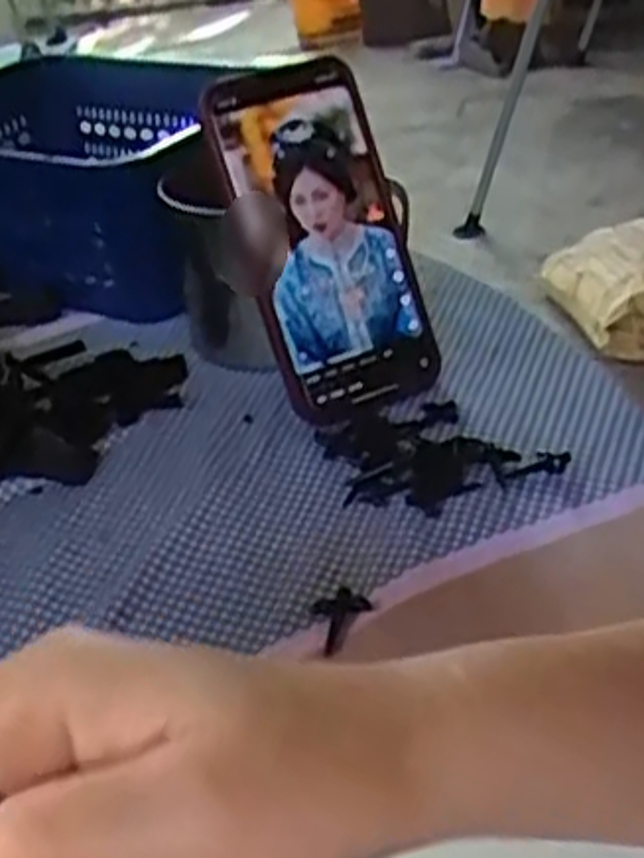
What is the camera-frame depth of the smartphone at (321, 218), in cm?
53.0
